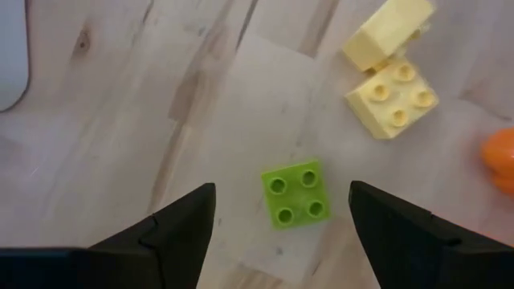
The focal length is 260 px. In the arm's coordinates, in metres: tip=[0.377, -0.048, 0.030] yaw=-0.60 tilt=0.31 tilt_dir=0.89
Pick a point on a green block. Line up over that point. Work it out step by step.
Green block: at (296, 193)
Where the gripper would land: (278, 183)
Gap right in the picture ≈ 0.009 m
Gap up in the picture ≈ -0.006 m
Picture right, in the arm's axes = (cos(yaw), sin(yaw)) = (cos(-0.60), sin(-0.60)) = (0.825, -0.565)
Picture up, in the arm's axes = (-sin(yaw), cos(yaw)) = (0.565, 0.825)
Move = gap right * picture right + gap up * picture up = 0.009 * (0.825, -0.565) + (-0.006) * (0.565, 0.825) = (0.004, -0.010) m
Goal = tip + move = (0.377, -0.048) + (0.004, -0.010) = (0.381, -0.058) m
Length of the move = sqrt(0.004^2 + (-0.010)^2) = 0.011 m
Lined up before the move (within 0.02 m)? 0.011 < 0.02, so yes
